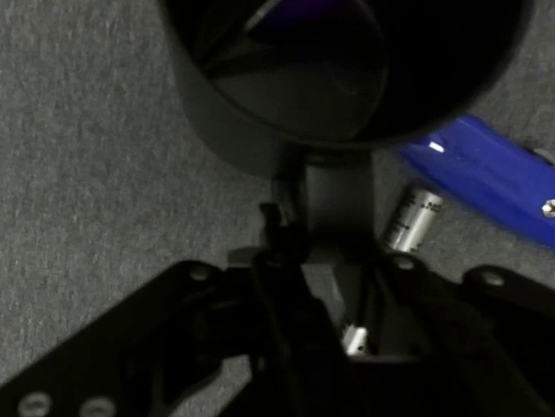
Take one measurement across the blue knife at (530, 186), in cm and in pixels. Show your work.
True size ≈ 3.2 cm
Endpoints: (507, 227), (546, 161)
Size in the image = √((546 - 507)² + (227 - 161)²) = 77 px
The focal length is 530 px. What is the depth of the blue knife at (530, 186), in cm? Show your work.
Distance from the camera = focal length × true size / size in the image = 530 × 3.2 / 77 = 22.0 cm
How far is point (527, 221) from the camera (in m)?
0.225
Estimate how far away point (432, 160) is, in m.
0.218
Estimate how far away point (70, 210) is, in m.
0.241
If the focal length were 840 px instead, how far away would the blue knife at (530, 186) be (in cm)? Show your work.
Distance from the camera = focal length × true size / size in the image = 840 × 3.2 / 77 = 34.9 cm
